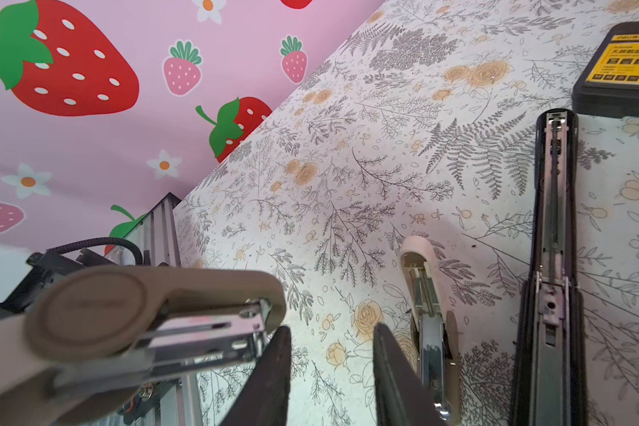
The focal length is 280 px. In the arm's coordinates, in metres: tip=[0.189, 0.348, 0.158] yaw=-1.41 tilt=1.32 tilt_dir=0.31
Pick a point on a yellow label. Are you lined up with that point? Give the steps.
Yellow label: at (621, 36)
Spot straight below the gripper: (438, 416)
Offset right in the picture ≈ 0.235 m
Offset up in the picture ≈ 0.227 m
Picture right, in the arm's axes = (cos(yaw), sin(yaw)) = (cos(-1.41), sin(-1.41)) = (0.160, -0.987)
Picture up, in the arm's axes = (-sin(yaw), cos(yaw)) = (0.987, 0.160)
Move = offset right × picture right + offset up × picture up = 0.235 × (0.160, -0.987) + 0.227 × (0.987, 0.160) = (0.262, -0.196) m
Target = tip + move = (0.189, 0.348) + (0.262, -0.196) = (0.451, 0.152) m
Distance to move = √(0.262² + (-0.196)²) = 0.327 m
Lined up (within 0.02 m)? 0.327 ≥ 0.02, so no
